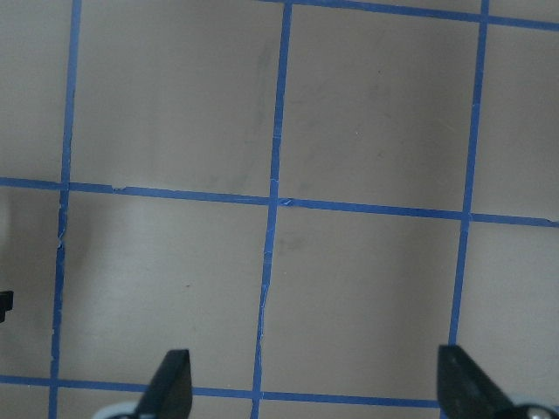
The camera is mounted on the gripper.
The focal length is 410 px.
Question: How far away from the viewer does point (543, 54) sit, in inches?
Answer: Around 19.2 in

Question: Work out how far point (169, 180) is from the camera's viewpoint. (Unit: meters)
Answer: Around 0.475 m

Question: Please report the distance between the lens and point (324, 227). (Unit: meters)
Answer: Around 0.486 m

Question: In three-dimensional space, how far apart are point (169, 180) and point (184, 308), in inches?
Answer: Around 6.0 in

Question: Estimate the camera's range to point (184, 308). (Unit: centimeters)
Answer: Around 48.2 cm

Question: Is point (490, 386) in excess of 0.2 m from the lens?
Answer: No

